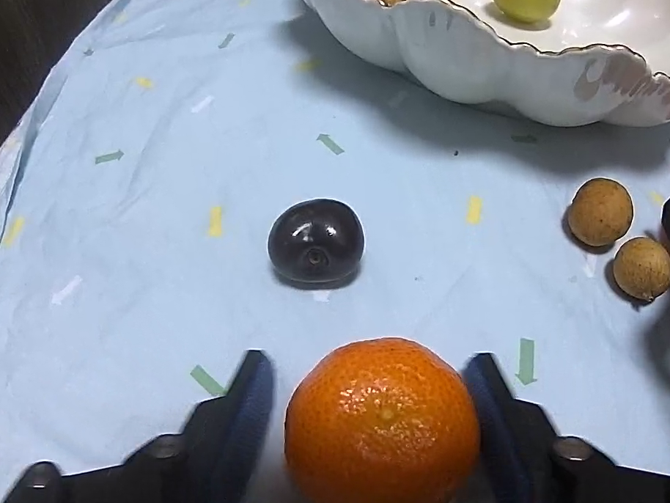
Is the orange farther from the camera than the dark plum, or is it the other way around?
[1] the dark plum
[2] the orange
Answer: 1
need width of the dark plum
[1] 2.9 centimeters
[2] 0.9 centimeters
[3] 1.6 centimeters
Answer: 1
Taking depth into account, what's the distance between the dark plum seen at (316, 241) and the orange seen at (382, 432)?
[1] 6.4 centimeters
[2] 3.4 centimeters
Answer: 1
